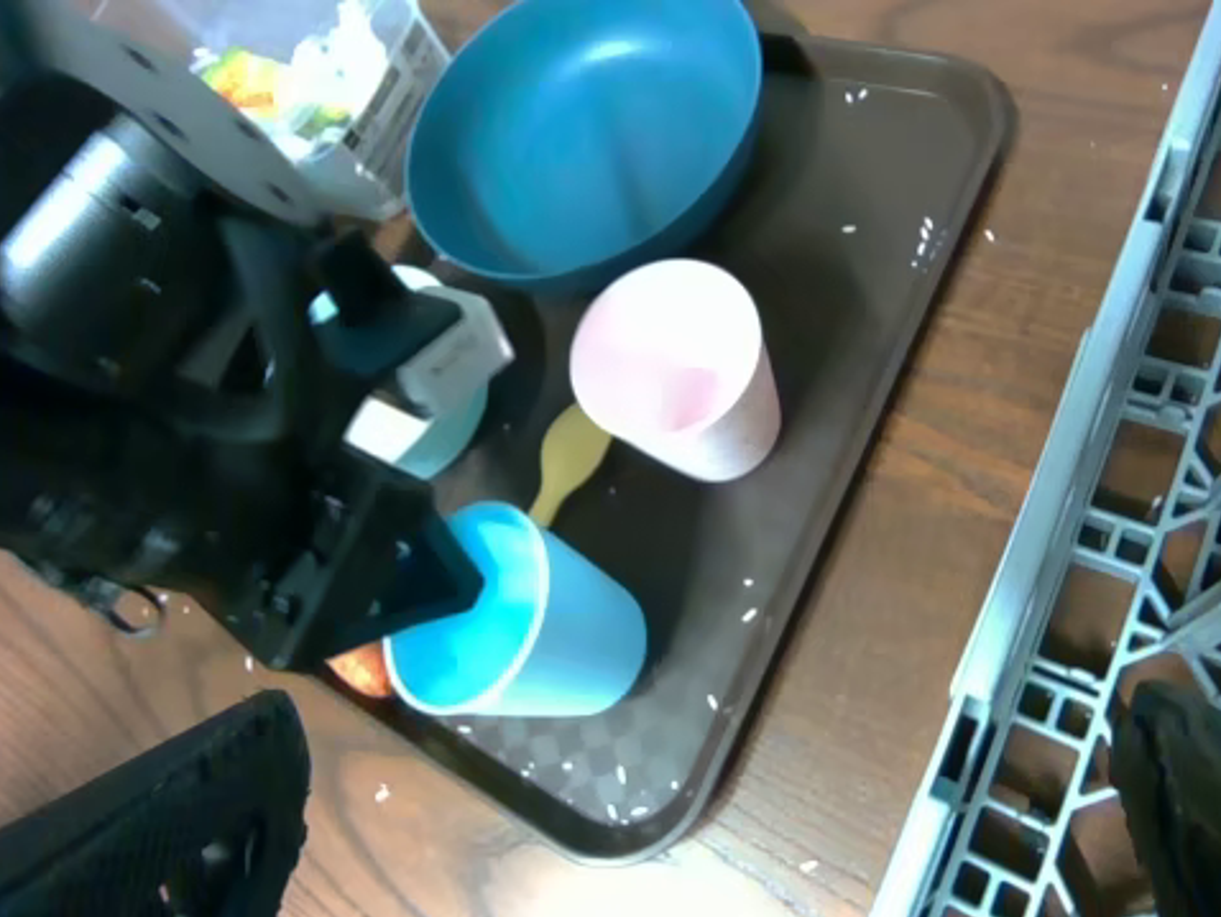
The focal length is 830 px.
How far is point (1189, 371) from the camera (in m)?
0.318
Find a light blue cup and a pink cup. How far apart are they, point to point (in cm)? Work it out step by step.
Light blue cup: pixel (535, 655), depth ≈ 27.1 cm
Pink cup: pixel (670, 361), depth ≈ 35.6 cm
Gap across the image ≈ 11.4 cm
Depth gap = 35.6 - 27.1 = 8.5 cm
Straight-line distance = √(gap across the image² + depth gap²) = √(11.4² + 8.5²) = 14.2 cm
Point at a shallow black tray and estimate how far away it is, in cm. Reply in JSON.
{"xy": [874, 162], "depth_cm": 41.6}
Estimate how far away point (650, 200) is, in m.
0.447
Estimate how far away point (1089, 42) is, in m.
0.404
